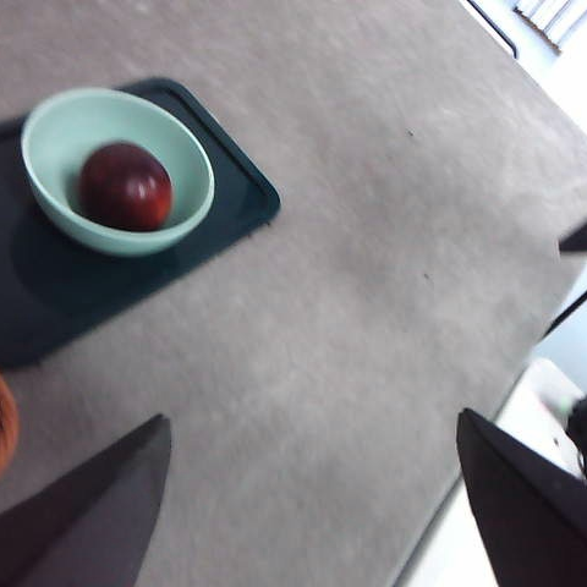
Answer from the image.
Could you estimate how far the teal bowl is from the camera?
Around 39.7cm.

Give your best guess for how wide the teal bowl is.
Just about 12.5cm.

